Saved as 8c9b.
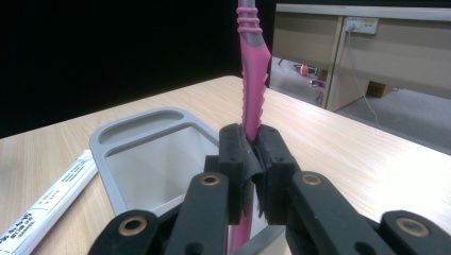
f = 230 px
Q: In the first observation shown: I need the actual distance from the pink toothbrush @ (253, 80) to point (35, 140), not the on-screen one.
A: 43.4 centimeters
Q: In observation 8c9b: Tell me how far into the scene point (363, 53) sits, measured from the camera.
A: 134.8 centimeters
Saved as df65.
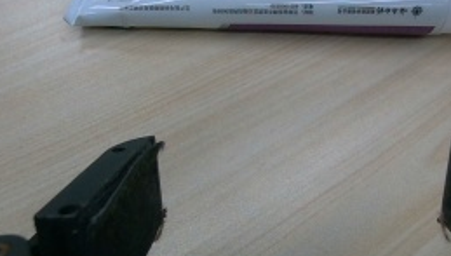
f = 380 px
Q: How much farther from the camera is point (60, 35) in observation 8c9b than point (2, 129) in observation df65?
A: 39.4 centimeters
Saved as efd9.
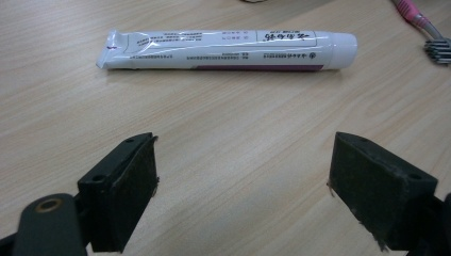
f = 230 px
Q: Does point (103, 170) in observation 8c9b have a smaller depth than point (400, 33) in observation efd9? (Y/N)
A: Y
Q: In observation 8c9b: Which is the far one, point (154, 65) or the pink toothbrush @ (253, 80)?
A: point (154, 65)
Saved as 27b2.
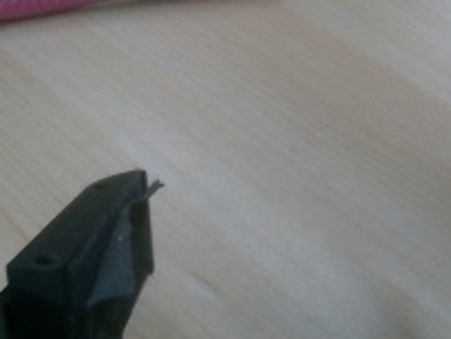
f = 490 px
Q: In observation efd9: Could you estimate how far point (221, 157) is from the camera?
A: 14.4 centimeters
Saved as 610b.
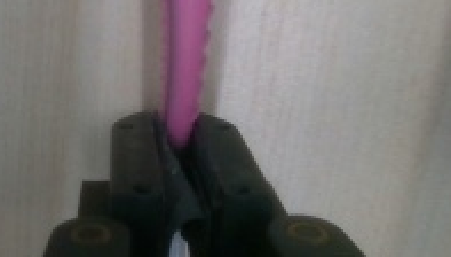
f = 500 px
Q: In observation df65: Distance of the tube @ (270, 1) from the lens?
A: 17.3 centimeters
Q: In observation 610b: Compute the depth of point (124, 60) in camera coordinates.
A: 10.6 centimeters
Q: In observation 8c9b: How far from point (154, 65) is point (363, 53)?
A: 122.7 centimeters
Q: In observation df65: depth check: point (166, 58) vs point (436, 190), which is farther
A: point (166, 58)
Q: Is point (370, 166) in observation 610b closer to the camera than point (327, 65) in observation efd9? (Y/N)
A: Y
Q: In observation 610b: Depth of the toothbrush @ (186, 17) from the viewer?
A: 8.1 centimeters
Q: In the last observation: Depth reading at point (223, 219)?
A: 7.5 centimeters
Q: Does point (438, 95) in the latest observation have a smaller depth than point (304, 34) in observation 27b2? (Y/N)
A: Y
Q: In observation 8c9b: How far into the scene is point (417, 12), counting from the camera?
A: 107.1 centimeters
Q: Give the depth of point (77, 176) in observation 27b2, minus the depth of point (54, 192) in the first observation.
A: -9.6 centimeters
